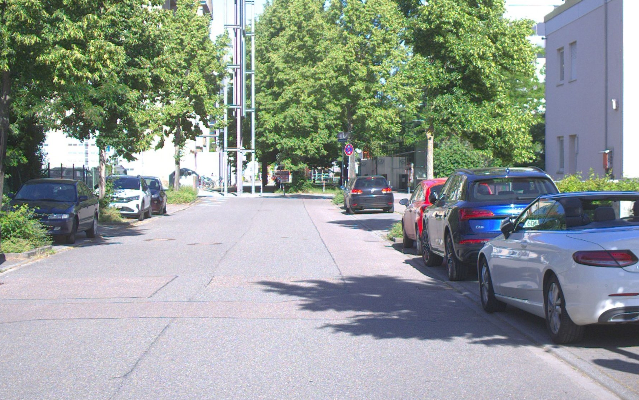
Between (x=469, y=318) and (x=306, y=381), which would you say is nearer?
(x=306, y=381)

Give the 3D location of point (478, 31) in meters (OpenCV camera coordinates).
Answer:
(3.87, -4.05, 29.69)

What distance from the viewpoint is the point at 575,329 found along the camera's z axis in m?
11.0

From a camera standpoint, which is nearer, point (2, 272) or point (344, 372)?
point (344, 372)

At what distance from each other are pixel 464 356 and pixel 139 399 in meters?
3.46

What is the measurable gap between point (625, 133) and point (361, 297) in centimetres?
2823

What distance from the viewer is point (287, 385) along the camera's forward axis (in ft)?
30.3

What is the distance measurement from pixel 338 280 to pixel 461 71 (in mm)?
11550

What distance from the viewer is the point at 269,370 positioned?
390 inches

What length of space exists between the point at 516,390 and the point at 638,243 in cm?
237

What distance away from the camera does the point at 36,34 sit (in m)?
22.0

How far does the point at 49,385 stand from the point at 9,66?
1289cm

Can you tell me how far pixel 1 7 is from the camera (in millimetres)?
21271

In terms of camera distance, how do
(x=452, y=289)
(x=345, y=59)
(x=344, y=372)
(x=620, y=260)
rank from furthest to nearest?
(x=345, y=59) → (x=452, y=289) → (x=620, y=260) → (x=344, y=372)

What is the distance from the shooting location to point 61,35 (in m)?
23.4

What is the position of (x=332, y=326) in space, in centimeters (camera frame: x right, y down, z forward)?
(14, 133, 1293)

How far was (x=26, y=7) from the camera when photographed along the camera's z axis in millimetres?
20488

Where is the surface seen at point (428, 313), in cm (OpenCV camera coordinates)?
(127, 132, 1436)

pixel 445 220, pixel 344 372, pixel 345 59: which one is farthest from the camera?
pixel 345 59

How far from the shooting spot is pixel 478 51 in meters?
28.4

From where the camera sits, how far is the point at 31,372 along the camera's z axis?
984 cm

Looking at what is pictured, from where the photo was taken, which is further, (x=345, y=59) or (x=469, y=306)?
(x=345, y=59)

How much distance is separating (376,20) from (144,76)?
23.7 m
